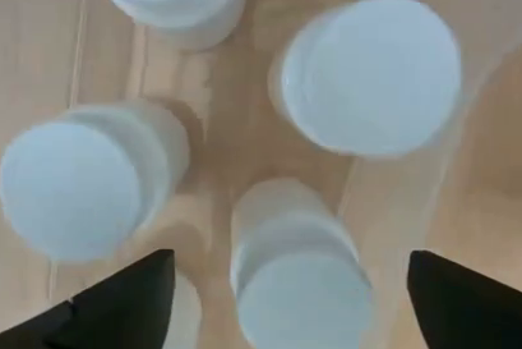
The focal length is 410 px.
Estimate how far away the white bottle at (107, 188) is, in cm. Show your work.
Real size ~ 3.4 cm
Edges: (52, 121), (139, 226)
Size in pixels = sqrt((139 - 52)**2 + (226 - 121)**2) = 136 px
Depth = focal length * real size / size in pixels = 410 * 3.4 / 136 = 10.2 cm
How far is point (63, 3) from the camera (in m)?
0.158
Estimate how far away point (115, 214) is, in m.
0.108
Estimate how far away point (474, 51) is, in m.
0.162
